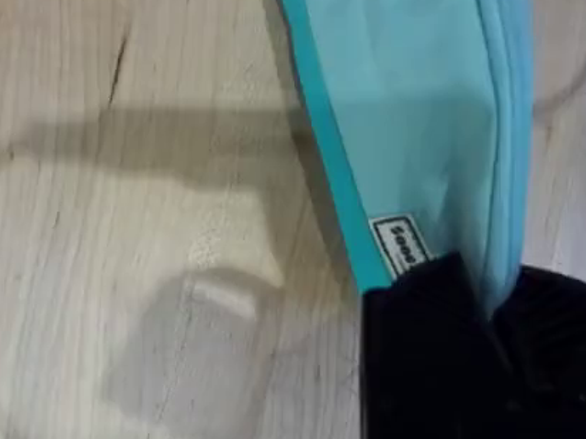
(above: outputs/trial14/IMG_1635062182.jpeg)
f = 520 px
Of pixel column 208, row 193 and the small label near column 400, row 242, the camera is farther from pixel column 208, row 193.
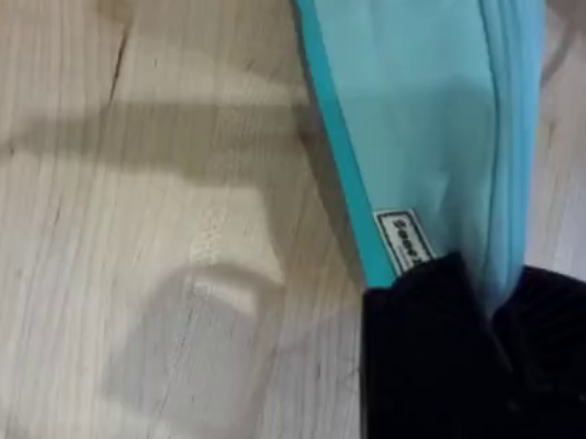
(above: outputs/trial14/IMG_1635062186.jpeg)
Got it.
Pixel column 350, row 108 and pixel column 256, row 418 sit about 15 centimeters from each other.
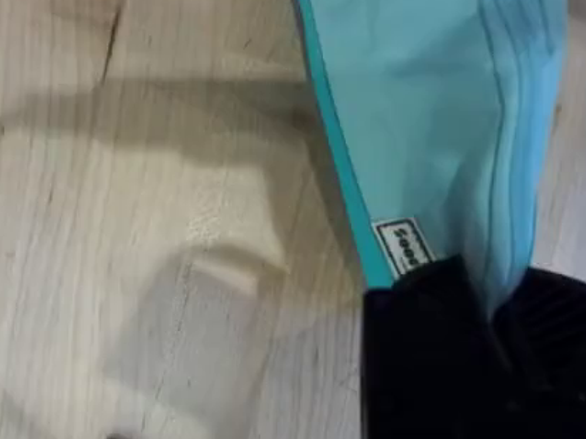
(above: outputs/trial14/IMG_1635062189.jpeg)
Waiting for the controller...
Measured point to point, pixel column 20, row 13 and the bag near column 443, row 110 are 18 centimeters apart.
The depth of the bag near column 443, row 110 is 18 centimeters.
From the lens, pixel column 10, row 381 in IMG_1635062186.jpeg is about 24 centimeters away.
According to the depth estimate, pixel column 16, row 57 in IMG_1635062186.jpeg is 23 centimeters from the camera.
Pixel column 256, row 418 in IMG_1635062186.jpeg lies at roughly 25 centimeters from the camera.
